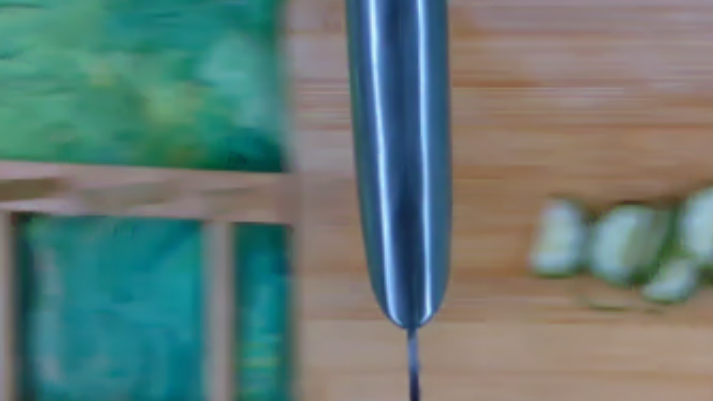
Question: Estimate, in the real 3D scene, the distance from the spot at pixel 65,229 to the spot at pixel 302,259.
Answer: 4.3 inches

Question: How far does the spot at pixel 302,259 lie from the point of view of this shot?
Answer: 16.2 inches

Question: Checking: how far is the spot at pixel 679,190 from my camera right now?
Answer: 15.3 inches

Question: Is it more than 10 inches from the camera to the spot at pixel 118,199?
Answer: Yep

